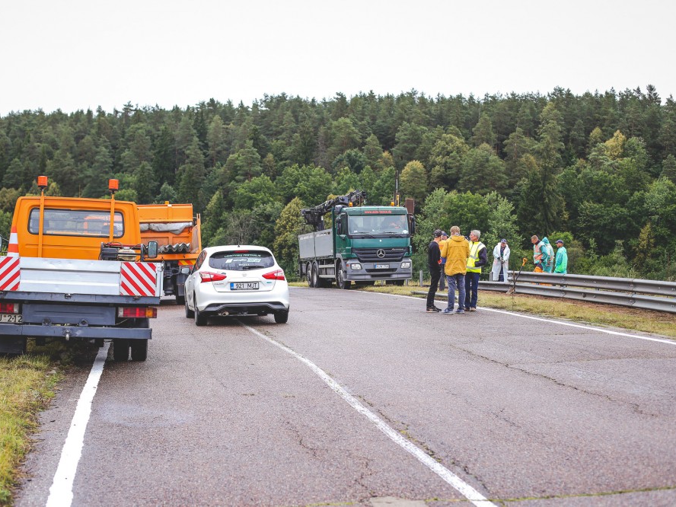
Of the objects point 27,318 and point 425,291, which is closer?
point 27,318

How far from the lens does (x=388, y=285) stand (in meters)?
33.3

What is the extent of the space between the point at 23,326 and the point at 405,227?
2136cm

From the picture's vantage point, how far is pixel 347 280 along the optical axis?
97.4 feet

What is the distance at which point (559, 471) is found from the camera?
5029 millimetres

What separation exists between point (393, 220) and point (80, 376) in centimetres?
2132

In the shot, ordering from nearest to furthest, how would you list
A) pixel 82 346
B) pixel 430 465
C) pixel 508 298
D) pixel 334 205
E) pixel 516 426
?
1. pixel 430 465
2. pixel 516 426
3. pixel 82 346
4. pixel 508 298
5. pixel 334 205

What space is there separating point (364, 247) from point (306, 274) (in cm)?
861

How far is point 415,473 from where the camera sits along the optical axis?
16.5 feet

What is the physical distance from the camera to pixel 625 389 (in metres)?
7.88

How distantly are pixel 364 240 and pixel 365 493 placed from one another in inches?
971

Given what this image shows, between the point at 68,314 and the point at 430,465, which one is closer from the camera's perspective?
the point at 430,465

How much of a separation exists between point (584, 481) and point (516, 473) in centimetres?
43

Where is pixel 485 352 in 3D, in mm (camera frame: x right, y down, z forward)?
(2080, 1403, 10787)

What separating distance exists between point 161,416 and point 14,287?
3738 mm

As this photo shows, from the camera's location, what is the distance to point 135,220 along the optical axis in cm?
1267

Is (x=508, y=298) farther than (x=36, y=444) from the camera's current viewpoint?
Yes

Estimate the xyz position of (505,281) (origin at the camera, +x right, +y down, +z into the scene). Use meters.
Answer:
(5.46, 0.90, 24.85)

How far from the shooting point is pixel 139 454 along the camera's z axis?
5.57 m

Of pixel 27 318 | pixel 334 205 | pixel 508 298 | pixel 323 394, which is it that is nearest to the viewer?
pixel 323 394

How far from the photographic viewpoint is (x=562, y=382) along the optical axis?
8.36 m

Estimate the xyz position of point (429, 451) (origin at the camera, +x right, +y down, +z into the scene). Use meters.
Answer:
(0.67, 1.45, 5.56)

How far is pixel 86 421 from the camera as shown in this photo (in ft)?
22.0
